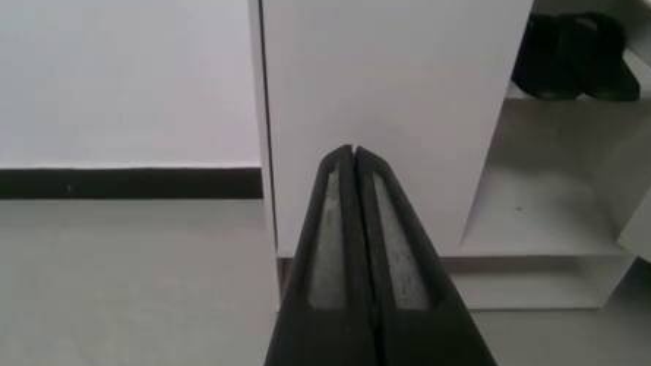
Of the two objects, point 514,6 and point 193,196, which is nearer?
point 514,6

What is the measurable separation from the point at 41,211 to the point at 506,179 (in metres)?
0.89

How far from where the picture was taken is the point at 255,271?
85.7 centimetres

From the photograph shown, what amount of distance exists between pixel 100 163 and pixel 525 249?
2.549 feet

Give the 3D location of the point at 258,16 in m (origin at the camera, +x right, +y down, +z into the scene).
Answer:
(-0.062, -0.153, 0.442)

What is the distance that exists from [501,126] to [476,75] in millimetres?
446

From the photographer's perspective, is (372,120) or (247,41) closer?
(372,120)

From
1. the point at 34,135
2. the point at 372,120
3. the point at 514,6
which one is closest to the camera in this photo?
the point at 514,6

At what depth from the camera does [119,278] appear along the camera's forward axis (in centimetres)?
84.0

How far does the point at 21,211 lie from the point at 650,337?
1.17m

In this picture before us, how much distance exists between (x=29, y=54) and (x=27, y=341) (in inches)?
18.36

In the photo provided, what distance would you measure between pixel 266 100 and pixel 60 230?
635mm

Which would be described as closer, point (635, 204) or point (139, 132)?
point (635, 204)

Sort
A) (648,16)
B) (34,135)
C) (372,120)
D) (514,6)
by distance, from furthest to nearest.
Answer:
(34,135) → (648,16) → (372,120) → (514,6)

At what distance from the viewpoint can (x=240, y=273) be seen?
2.805 feet

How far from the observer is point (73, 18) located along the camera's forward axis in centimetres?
74.6

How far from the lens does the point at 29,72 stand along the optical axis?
2.628 feet

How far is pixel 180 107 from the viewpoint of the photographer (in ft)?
2.81

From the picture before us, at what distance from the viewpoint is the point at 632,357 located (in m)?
0.77

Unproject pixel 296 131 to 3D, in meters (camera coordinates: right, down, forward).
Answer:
(-0.033, -0.058, 0.535)

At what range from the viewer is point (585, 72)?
621 mm

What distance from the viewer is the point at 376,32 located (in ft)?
1.54

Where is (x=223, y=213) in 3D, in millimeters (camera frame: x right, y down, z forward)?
(-204, 60, 957)
